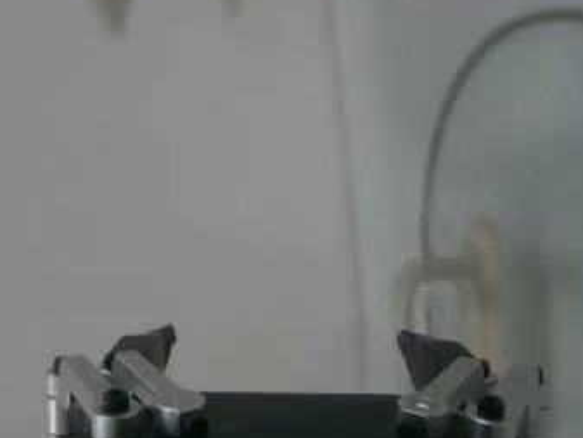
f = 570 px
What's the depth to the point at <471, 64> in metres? 0.300 m
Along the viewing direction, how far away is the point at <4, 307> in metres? 0.601 m
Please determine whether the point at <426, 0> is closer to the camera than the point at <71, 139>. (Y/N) Y
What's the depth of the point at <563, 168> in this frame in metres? 0.232 m
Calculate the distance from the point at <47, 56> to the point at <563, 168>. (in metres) 0.530 m
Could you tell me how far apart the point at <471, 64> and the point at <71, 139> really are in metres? 0.442 m
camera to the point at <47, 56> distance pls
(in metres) 0.583 m
